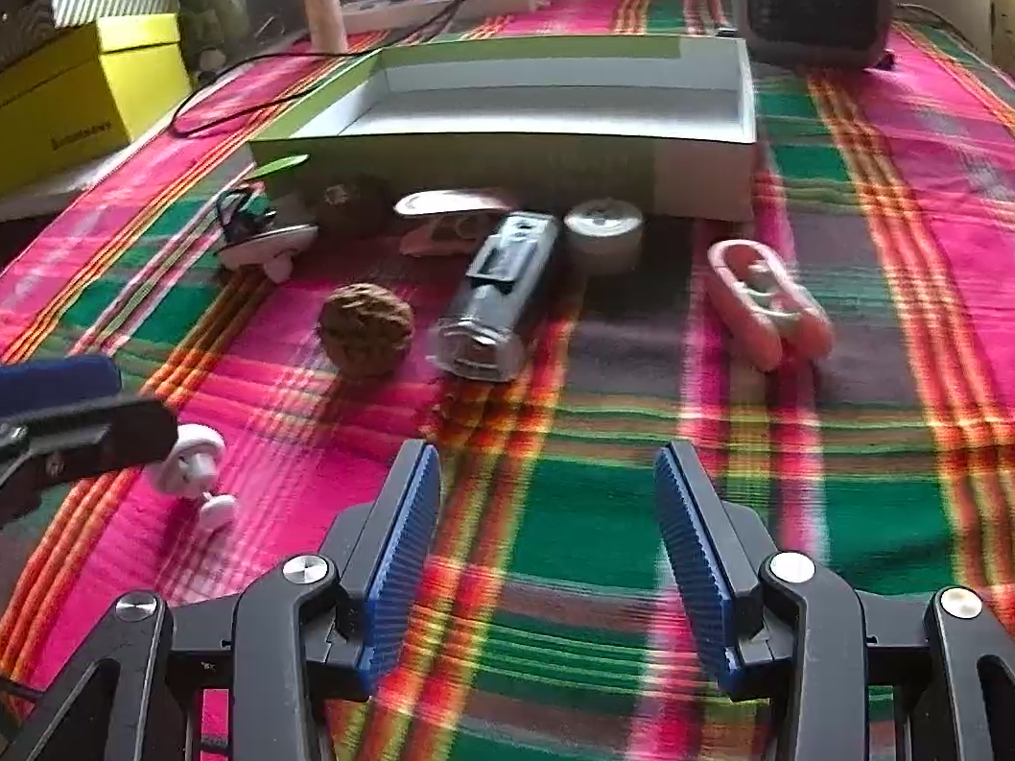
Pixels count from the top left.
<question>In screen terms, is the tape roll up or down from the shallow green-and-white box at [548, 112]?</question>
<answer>down</answer>
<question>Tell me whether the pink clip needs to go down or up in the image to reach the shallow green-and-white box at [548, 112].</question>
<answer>up</answer>
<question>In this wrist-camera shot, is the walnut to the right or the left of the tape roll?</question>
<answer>left</answer>
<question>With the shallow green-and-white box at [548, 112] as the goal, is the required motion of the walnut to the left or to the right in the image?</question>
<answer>right</answer>
